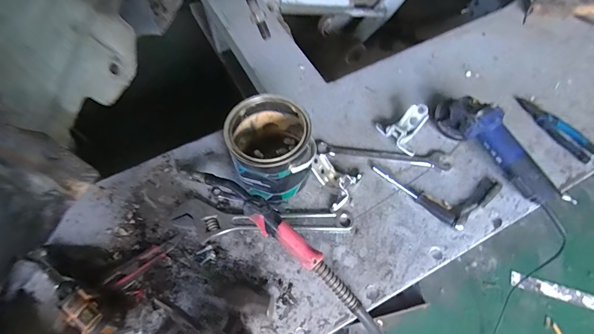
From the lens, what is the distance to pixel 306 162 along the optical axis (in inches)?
25.02

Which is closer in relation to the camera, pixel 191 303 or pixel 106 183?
pixel 191 303

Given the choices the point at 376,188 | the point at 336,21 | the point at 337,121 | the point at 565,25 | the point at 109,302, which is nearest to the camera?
the point at 109,302

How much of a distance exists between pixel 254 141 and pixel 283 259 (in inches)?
10.42

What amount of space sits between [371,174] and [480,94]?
38.7cm

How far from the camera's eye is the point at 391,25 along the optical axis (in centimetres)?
186.8

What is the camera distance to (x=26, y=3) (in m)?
0.33

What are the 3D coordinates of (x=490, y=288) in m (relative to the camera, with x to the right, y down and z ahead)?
(0.633, 0.398, 1.108)

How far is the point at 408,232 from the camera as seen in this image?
2.211 feet

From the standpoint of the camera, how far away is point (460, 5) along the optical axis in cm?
179.7

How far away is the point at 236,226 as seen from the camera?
26.76 inches

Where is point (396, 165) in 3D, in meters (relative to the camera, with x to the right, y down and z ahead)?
(0.221, -0.004, 0.752)

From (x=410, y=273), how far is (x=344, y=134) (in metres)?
0.34

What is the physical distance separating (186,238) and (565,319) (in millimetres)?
1182

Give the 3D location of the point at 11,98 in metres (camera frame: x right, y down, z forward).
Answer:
(-0.255, -0.061, 0.303)

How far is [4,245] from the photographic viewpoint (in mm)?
299

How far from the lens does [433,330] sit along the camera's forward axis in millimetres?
1079

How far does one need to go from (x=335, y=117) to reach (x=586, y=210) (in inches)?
42.78

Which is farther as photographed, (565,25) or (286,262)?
(565,25)

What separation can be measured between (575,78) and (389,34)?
1.14 metres

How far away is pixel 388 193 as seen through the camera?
2.353 ft

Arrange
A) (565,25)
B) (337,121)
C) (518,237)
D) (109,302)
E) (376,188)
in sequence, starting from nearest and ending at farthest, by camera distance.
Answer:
(109,302), (376,188), (337,121), (565,25), (518,237)
